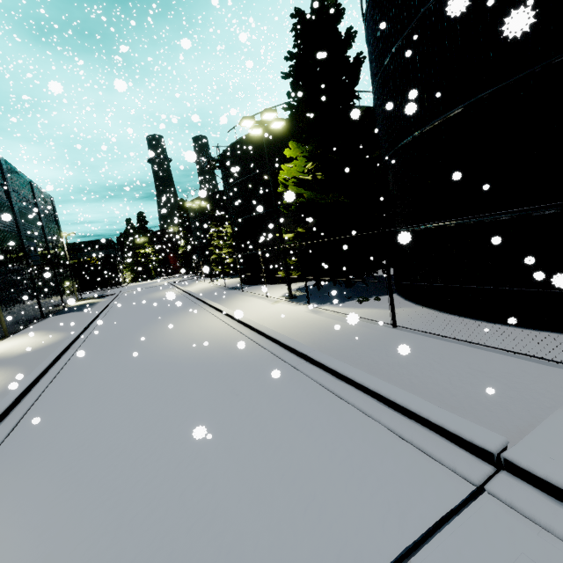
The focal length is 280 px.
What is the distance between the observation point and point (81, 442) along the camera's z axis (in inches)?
226

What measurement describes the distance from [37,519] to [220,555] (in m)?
2.95

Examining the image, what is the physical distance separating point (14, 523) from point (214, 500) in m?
2.92

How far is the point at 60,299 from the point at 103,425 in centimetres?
3540

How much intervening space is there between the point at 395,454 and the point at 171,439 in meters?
3.97

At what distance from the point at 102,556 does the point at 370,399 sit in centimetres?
444

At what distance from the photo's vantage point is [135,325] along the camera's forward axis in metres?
16.8

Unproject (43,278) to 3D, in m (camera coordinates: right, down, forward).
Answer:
(-25.07, -0.32, 29.66)

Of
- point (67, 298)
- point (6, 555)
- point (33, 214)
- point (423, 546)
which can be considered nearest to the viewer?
point (423, 546)

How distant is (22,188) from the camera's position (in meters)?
29.5

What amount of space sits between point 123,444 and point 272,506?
344 cm

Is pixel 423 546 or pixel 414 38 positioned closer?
pixel 423 546

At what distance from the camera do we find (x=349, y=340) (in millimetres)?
8617

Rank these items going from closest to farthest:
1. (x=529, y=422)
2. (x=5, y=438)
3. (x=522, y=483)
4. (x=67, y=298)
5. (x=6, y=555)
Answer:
1. (x=522, y=483)
2. (x=6, y=555)
3. (x=529, y=422)
4. (x=5, y=438)
5. (x=67, y=298)

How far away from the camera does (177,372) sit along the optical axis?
8531 mm

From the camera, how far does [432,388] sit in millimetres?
5746

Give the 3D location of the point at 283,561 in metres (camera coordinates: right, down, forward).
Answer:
(0.02, 2.93, 2.94)

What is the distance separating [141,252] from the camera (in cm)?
7106

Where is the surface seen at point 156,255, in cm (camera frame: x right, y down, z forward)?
(-3203, -663, 7194)

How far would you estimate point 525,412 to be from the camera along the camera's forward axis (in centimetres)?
452

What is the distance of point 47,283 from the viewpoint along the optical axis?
99.6 feet

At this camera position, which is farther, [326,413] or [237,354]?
[237,354]

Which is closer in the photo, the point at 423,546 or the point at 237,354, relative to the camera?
the point at 423,546
